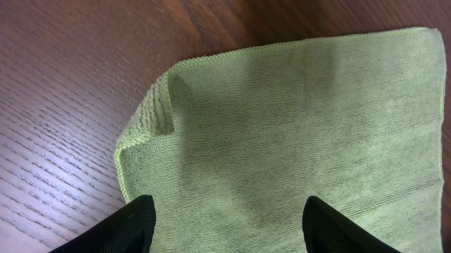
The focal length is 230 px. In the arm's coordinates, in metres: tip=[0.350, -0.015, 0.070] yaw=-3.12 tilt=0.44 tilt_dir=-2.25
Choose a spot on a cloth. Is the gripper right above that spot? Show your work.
Cloth: pixel (270, 125)
Spot straight below the gripper: (194, 157)
Error right in the image ≈ 0.062 m
Error up in the image ≈ 0.024 m
Image right, in the arm's axes = (cos(yaw), sin(yaw)) = (cos(-3.12), sin(-3.12)) = (-1.000, -0.022)
Image up, in the arm's axes = (-sin(yaw), cos(yaw)) = (0.022, -1.000)
Move = error right × image right + error up × image up = 0.062 × (-1.000, -0.022) + 0.024 × (0.022, -1.000) = (-0.061, -0.025) m
Target = tip + move = (0.350, -0.015) + (-0.061, -0.025) = (0.289, -0.040) m
Length of the move = √((-0.061)² + (-0.025)²) = 0.066 m
Lined up (within 0.02 m)? 0.066 ≥ 0.02, so no
